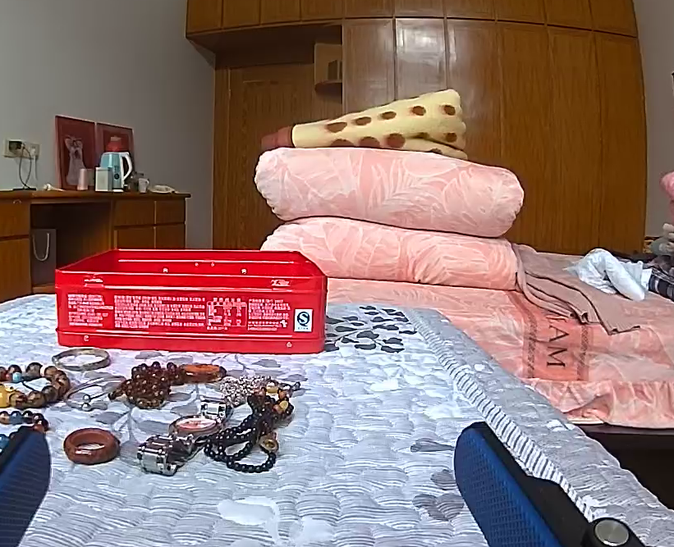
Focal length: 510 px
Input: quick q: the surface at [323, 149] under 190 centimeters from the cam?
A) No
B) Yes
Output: B
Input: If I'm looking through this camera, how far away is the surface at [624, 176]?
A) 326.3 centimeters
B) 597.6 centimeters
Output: A
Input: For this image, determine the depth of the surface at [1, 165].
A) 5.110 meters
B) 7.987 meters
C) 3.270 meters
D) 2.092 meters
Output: D
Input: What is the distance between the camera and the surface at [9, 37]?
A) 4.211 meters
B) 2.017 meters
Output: B
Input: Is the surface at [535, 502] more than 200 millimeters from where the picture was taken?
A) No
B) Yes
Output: A
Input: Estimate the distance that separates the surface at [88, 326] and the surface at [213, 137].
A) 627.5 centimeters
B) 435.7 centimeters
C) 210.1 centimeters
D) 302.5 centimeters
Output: B
